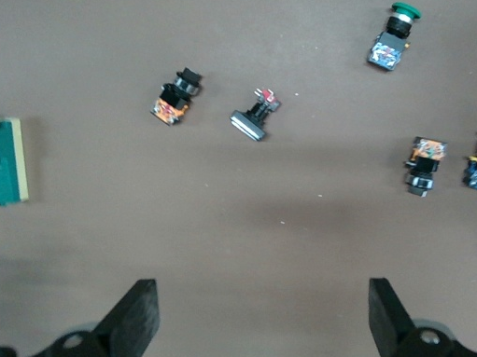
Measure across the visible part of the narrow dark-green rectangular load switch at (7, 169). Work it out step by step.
Real span ≈ 12.4 cm
Edge pixels: (7, 118), (7, 204)
Apparent span = 204 - 118 = 86 px
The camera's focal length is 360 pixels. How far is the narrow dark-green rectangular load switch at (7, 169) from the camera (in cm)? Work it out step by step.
Distance = focal length * real span / apparent span = 360 * 12.4 / 86 = 51.9 cm
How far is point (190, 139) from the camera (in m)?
0.509
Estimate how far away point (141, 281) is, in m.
0.149
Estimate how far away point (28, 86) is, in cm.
51.1
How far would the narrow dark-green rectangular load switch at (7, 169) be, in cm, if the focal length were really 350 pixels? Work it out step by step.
Distance = focal length * real span / apparent span = 350 * 12.4 / 86 = 50.5 cm
